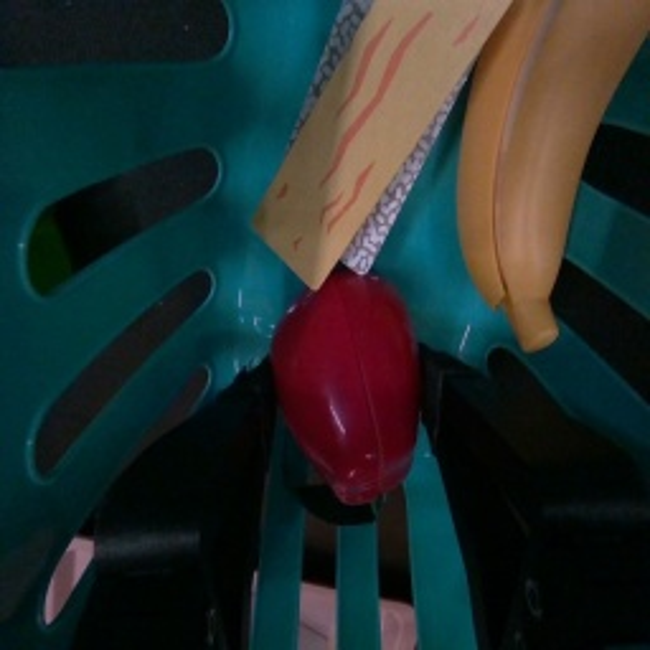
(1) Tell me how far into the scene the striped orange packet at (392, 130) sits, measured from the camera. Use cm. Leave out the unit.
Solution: 11.1
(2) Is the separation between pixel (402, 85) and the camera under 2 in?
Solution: no
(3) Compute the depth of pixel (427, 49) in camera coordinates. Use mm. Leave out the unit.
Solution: 106
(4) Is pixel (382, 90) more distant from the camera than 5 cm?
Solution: yes
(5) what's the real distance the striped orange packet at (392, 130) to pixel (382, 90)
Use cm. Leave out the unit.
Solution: 0.9
